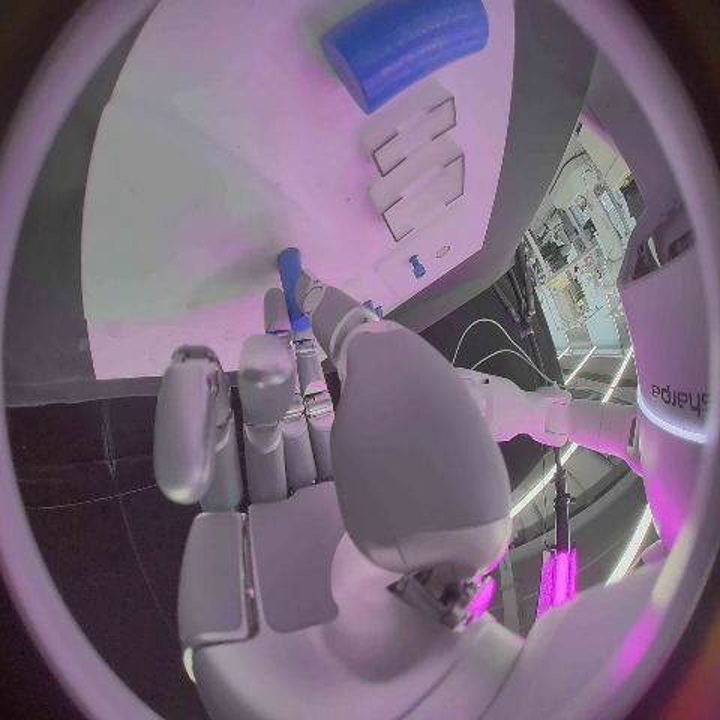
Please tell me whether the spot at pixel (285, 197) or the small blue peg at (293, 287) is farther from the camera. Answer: The small blue peg at (293, 287).
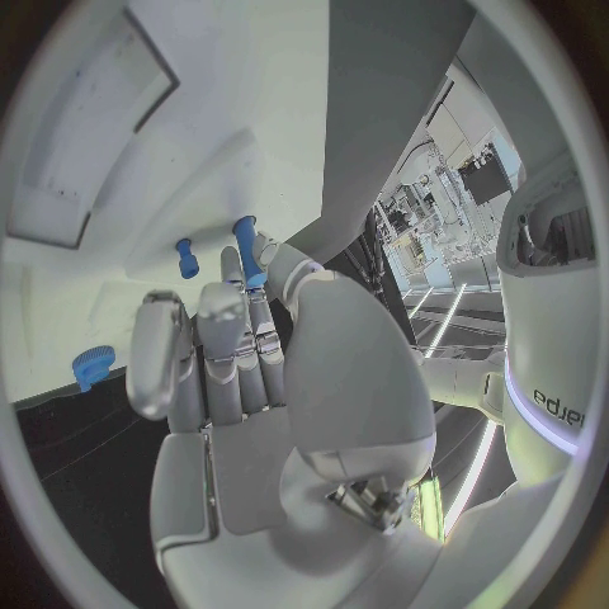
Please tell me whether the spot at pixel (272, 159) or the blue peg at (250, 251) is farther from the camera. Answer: The blue peg at (250, 251).
